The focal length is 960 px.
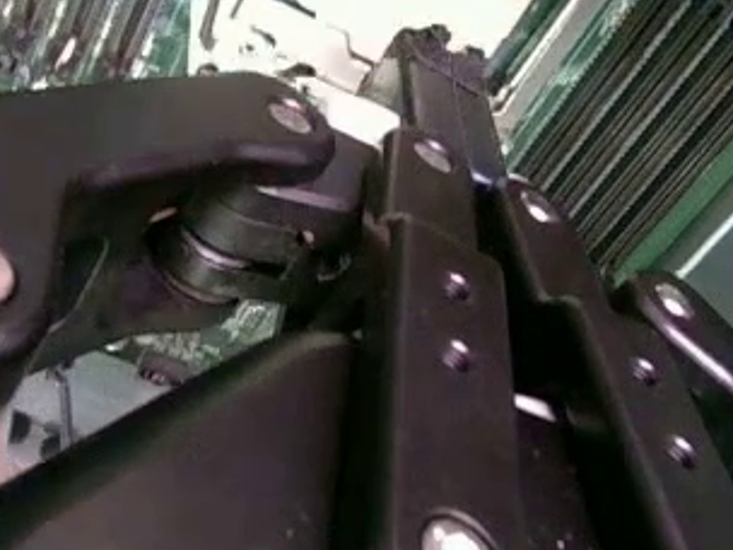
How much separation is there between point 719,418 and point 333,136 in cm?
5.6

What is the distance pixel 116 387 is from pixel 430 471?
233mm

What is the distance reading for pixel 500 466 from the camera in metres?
0.08

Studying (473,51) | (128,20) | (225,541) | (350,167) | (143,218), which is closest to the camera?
(225,541)

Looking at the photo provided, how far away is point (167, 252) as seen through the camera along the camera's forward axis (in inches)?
4.30

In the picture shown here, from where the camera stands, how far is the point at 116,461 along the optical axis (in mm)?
67

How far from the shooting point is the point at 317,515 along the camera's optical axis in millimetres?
72

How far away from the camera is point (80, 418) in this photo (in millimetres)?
295

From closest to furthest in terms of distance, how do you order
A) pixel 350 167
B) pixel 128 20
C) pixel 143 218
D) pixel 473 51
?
pixel 143 218 < pixel 350 167 < pixel 473 51 < pixel 128 20

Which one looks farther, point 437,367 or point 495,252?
point 495,252

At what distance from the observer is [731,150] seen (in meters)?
0.21

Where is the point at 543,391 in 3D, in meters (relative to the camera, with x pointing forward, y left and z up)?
(0.102, -0.018, -0.012)

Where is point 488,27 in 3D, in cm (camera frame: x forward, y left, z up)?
(18.8, -2.5, 5.0)

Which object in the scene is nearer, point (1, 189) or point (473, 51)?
point (1, 189)

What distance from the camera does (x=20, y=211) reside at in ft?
0.26

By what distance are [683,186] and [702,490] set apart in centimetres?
14.8

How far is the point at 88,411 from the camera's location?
294 millimetres

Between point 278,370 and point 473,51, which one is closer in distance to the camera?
point 278,370

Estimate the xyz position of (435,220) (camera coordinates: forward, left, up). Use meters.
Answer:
(0.108, -0.008, 0.006)

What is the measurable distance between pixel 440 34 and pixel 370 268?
0.08 meters

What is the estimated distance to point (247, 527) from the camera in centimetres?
6.8

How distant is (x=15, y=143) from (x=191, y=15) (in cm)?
11.8

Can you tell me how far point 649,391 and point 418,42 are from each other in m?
0.08
